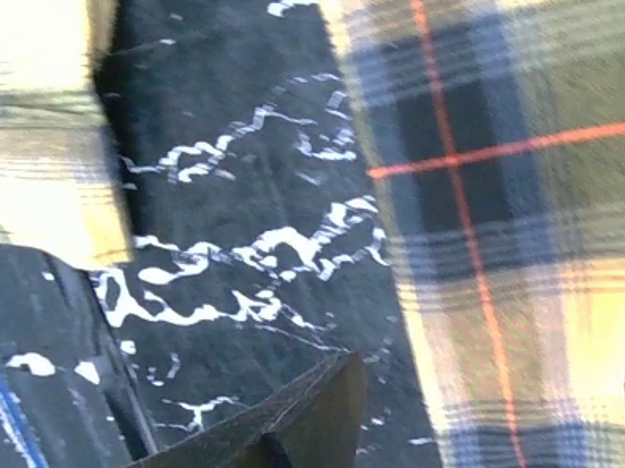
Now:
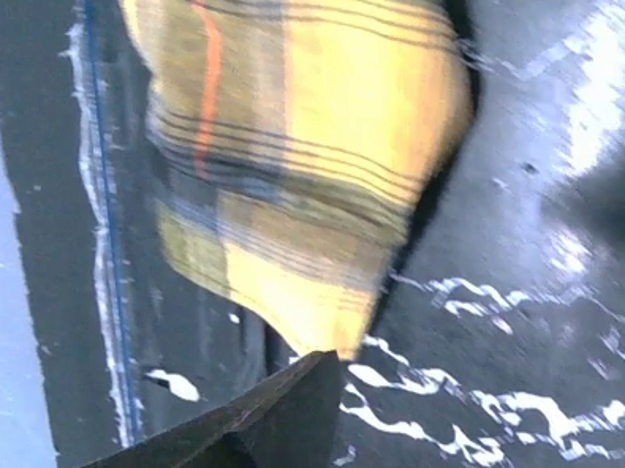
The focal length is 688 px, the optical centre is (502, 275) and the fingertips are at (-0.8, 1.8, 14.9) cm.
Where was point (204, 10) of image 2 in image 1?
out of view
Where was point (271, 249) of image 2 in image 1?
out of view
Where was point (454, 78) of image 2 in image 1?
out of view
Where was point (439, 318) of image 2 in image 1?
[180, 192]
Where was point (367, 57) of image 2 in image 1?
out of view
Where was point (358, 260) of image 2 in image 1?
[72, 150]
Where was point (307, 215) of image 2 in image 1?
[12, 123]
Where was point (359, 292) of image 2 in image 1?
[93, 184]
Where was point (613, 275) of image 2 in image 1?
[279, 83]
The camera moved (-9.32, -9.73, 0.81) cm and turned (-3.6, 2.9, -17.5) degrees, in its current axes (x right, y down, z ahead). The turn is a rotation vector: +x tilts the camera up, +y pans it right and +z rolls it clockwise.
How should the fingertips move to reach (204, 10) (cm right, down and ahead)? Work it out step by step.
Match in image 1: out of view, so can't triangulate
Depth by eye ≈ 18.3 cm
Right of the camera = (x - centre x) × depth / focal length = (204 - 502) × 18.3 / 688 = -7.9 cm
Down from the camera = (y - centre y) × depth / focal length = (10 - 275) × 18.3 / 688 = -7.0 cm
Offset = (right, down, depth) - fingertips = (-7.9, -7.0, 18.3) - (-0.8, 1.8, 14.9) = (-7.1, -8.8, 3.4) cm
Between the fingers? no
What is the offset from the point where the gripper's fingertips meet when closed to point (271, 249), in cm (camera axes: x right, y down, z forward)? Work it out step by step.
Match in image 1: out of view, so can't triangulate
Depth by eye ≈ 21.8 cm
Right of the camera = (x - centre x) × depth / focal length = (271 - 502) × 21.8 / 688 = -7.3 cm
Down from the camera = (y - centre y) × depth / focal length = (249 - 275) × 21.8 / 688 = -0.8 cm
Offset = (right, down, depth) - fingertips = (-7.3, -0.8, 21.8) - (-0.8, 1.8, 14.9) = (-6.5, -2.6, 6.9) cm
Between the fingers? no
